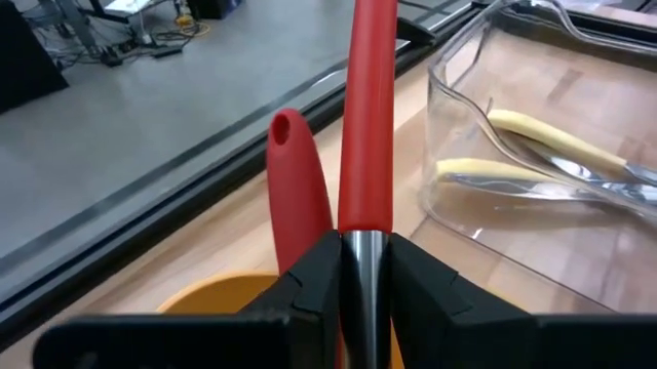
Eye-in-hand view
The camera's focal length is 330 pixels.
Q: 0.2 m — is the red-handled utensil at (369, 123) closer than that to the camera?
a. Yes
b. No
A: a
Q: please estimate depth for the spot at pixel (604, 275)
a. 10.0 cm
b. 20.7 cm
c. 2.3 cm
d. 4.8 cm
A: b
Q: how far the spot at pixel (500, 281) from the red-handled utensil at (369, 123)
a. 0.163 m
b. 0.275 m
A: a
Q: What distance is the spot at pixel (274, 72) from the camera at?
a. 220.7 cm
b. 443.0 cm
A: a
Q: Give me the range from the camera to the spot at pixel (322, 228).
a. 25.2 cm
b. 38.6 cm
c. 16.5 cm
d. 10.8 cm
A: d
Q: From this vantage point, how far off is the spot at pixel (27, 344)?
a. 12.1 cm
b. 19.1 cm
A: b
